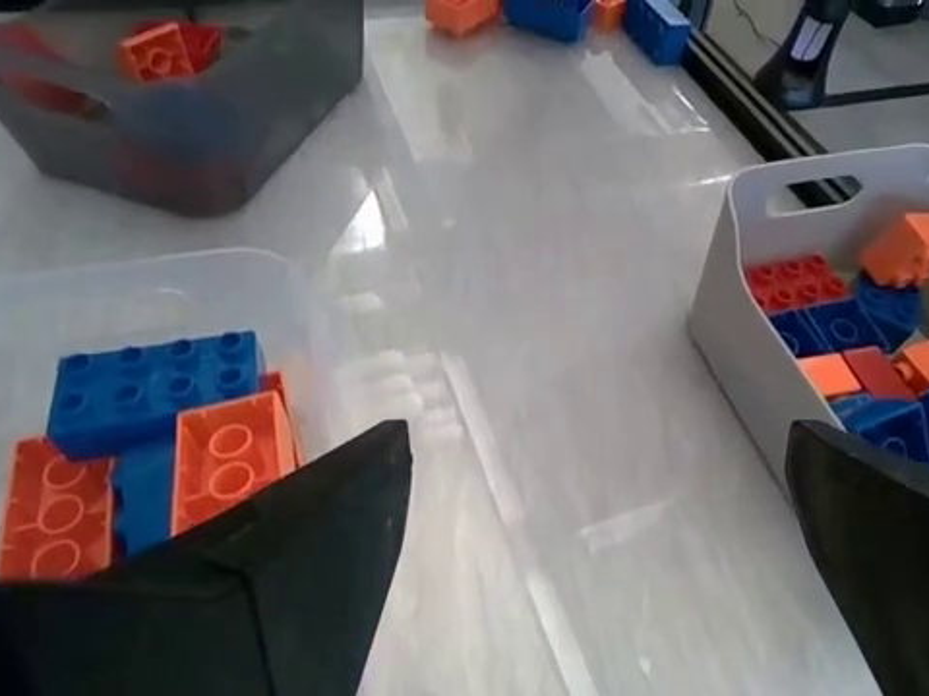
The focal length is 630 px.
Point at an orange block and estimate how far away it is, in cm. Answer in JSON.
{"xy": [59, 501], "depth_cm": 20.5}
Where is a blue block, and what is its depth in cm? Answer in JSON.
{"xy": [122, 389], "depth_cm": 21.2}
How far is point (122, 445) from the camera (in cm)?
21.2
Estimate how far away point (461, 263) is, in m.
0.34
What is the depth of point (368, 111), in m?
0.41
